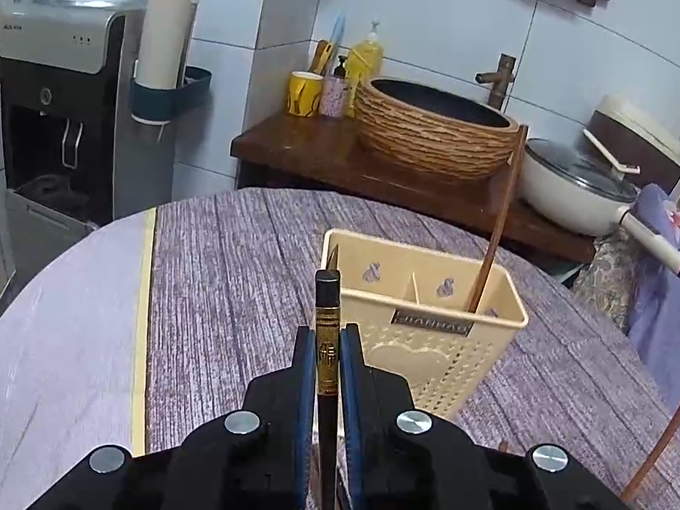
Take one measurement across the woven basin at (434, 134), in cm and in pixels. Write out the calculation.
Actual size ≈ 36.6 cm
Opposite edges: (353, 107), (514, 160)
Apparent size = √((514 - 353)² + (160 - 107)²) = 169 px
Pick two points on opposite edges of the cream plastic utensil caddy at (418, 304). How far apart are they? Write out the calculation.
Actual size ≈ 15.4 cm
Opposite edges: (326, 231), (495, 364)
Apparent size = √((495 - 326)² + (364 - 231)²) = 215 px
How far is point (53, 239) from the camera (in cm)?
80.6
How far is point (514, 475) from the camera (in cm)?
6.6
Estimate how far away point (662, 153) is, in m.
0.85
